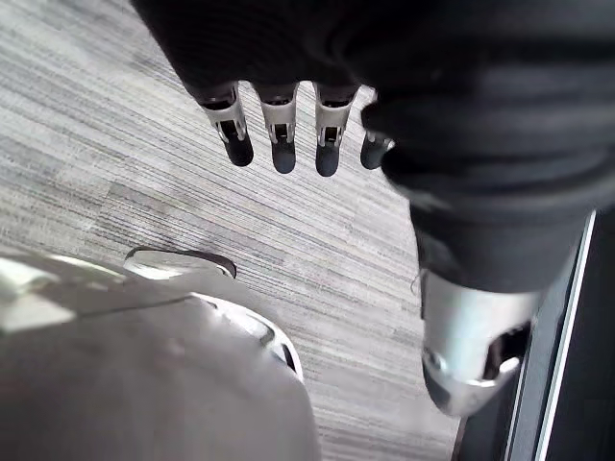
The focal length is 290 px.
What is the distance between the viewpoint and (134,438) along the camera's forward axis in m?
0.090

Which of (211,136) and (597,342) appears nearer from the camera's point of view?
(211,136)

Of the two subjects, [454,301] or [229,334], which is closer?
[454,301]

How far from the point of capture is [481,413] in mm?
697

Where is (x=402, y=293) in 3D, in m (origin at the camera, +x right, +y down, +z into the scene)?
(0.208, 0.131, 0.694)

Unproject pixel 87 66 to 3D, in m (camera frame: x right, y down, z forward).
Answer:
(-0.389, -0.295, 0.497)

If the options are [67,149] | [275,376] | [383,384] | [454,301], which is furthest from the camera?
[383,384]

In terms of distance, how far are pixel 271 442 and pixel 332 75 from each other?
5.69 inches

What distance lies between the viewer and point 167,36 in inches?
2.93

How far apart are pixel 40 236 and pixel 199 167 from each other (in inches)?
10.53

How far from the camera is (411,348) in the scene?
0.689 m

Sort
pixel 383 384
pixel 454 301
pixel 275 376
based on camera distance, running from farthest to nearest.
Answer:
1. pixel 383 384
2. pixel 275 376
3. pixel 454 301

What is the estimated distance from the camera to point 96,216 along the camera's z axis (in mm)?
486

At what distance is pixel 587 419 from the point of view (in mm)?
663

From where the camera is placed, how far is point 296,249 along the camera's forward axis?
609 mm

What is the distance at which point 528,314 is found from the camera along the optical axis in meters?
0.085

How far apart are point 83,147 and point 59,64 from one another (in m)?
0.145

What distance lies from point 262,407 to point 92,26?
686mm

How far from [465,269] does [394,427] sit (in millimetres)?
724

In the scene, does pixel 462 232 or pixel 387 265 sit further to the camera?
pixel 387 265

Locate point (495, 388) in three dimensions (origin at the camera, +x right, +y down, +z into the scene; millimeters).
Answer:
(67, 56, 108)

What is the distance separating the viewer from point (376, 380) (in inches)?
25.46

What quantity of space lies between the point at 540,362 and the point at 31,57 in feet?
3.751
